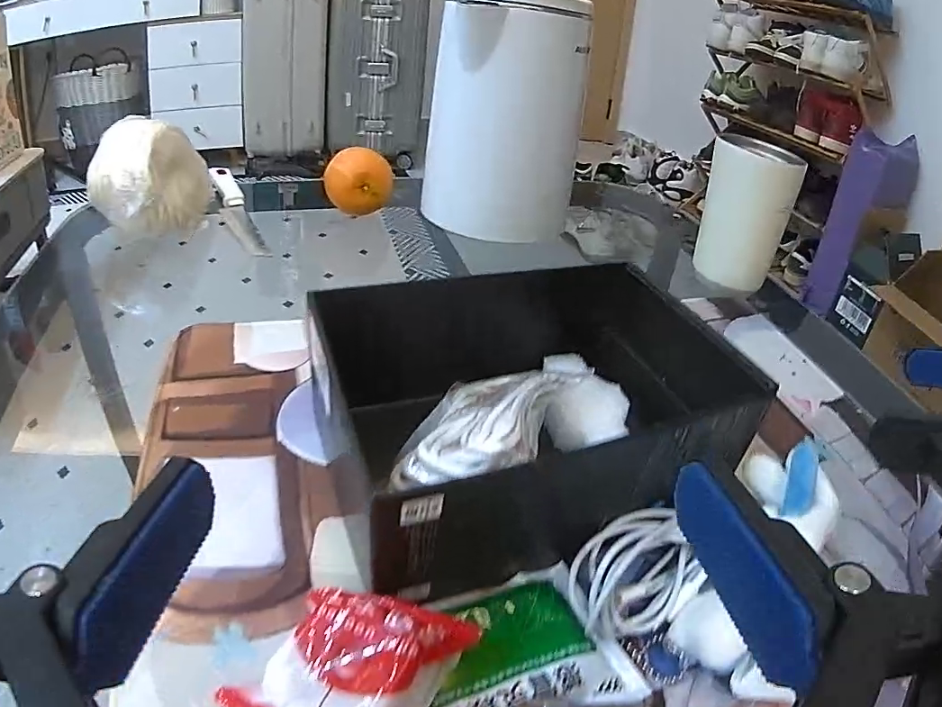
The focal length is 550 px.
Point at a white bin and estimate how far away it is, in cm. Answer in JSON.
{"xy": [511, 77], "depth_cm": 42.5}
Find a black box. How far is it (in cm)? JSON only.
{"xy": [386, 348], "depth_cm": 26.3}
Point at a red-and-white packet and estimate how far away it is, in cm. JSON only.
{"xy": [347, 691], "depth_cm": 13.3}
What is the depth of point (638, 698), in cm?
15.0
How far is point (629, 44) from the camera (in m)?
2.489
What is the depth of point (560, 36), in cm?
41.2
